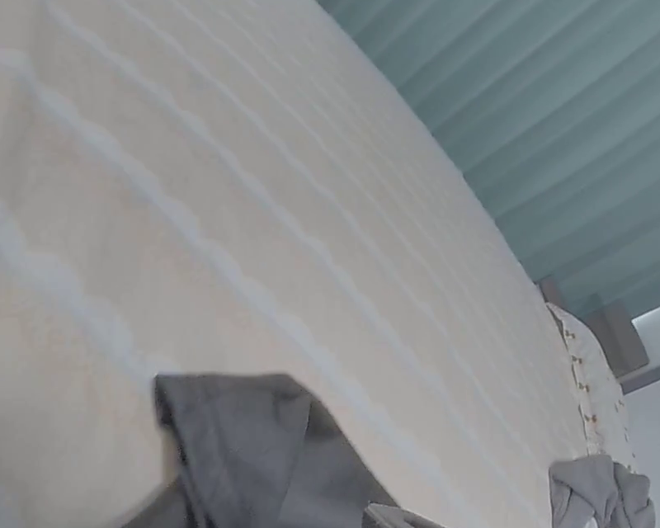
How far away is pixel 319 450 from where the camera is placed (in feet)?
0.65

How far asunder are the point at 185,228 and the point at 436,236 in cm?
41.1

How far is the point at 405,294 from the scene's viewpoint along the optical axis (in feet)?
1.27

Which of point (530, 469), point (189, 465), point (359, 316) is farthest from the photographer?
point (530, 469)

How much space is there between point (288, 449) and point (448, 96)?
1.43 metres

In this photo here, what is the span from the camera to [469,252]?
0.68m

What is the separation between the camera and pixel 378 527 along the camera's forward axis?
90mm

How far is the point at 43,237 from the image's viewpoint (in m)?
0.14

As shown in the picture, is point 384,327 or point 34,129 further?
point 384,327

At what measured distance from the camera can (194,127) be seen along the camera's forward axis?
25.4cm

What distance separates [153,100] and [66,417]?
19.6 cm

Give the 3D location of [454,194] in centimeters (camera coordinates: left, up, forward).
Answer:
(-22.9, 12.6, 81.8)

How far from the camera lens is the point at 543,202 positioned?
1.56 metres

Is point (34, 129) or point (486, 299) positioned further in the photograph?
point (486, 299)

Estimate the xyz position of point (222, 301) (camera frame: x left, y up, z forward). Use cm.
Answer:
(4.9, -1.7, 19.6)

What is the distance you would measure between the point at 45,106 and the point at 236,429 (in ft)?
0.56

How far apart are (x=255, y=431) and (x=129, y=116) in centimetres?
17.5

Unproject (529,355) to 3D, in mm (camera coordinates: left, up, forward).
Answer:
(-346, -145, 740)

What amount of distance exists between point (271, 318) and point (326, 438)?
0.216 feet

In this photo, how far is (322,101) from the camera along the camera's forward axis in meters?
0.48

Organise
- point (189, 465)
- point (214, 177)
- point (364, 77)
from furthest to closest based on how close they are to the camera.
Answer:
point (364, 77) → point (214, 177) → point (189, 465)

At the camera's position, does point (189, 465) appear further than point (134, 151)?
No

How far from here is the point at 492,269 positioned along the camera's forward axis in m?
0.78
